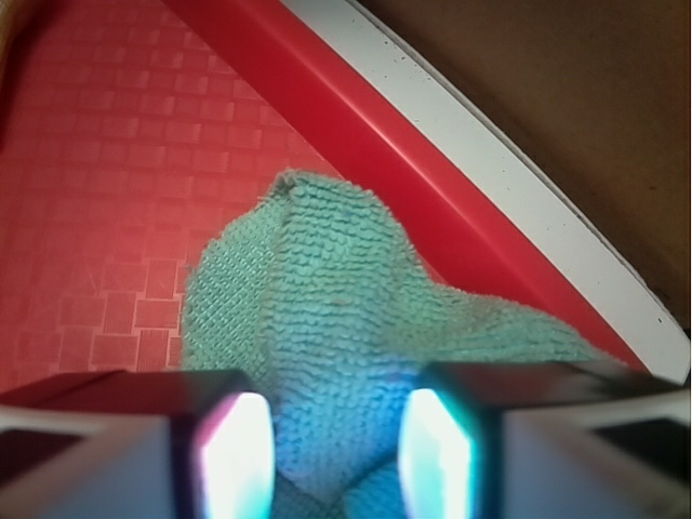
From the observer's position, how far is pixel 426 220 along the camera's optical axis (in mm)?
93

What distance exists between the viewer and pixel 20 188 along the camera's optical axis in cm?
8.5

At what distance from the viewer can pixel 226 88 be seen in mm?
104

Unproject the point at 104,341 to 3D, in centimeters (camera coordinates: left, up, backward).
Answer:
(5.2, -1.8, -8.1)

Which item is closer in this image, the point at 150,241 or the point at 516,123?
the point at 150,241

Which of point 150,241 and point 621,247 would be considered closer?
point 150,241

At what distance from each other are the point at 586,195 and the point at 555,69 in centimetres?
4.6

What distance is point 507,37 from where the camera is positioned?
107 mm

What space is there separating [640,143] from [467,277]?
7.2 centimetres

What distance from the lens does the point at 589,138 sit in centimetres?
11.1

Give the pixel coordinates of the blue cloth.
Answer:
(334, 292)

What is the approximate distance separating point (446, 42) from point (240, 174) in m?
0.09

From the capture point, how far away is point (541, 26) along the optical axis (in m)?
0.10

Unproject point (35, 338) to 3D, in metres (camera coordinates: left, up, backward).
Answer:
(0.068, -0.017, -0.077)

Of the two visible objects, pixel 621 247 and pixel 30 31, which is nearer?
pixel 30 31

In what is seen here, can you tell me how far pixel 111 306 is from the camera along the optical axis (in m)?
0.08

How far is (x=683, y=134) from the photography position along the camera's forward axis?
90 millimetres
